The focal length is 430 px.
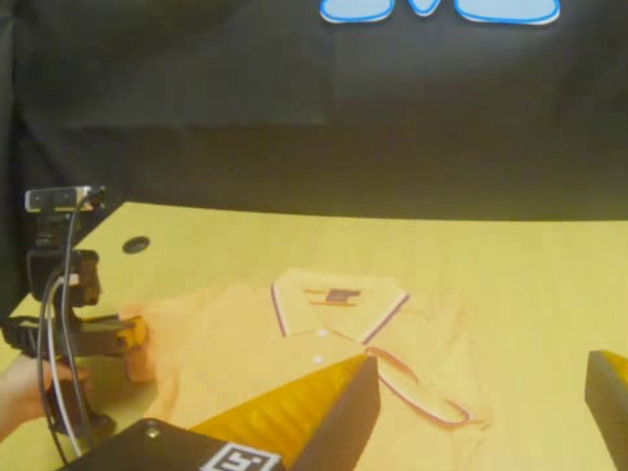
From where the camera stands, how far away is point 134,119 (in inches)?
29.33

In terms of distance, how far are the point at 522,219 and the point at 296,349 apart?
44.4 centimetres

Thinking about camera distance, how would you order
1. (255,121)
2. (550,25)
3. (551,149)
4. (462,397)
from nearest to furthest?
(462,397), (550,25), (551,149), (255,121)

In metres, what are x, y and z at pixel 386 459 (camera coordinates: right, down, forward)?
(0.041, 0.226, 0.321)

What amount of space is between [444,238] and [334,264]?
0.174m

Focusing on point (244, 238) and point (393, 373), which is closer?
point (393, 373)

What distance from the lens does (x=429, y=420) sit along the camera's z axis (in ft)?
1.139

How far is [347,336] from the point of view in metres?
0.457

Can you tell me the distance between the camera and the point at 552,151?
1.802 feet

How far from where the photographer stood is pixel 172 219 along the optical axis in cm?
74.8

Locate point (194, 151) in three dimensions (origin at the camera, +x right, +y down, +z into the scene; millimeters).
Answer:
(-230, -161, 739)

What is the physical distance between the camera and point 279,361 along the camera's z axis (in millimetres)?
442

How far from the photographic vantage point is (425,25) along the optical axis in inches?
19.96

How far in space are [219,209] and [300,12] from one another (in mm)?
423

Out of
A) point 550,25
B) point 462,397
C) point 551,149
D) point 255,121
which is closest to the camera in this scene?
point 462,397

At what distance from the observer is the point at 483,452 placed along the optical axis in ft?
1.009

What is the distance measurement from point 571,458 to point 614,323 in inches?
8.32

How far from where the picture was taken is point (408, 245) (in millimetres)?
605

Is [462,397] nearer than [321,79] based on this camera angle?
Yes

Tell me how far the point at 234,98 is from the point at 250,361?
45.9 centimetres

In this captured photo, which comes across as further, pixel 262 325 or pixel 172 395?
pixel 262 325

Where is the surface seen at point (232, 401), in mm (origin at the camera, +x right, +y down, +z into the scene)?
(-99, 189, 397)

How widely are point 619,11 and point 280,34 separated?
1.701ft
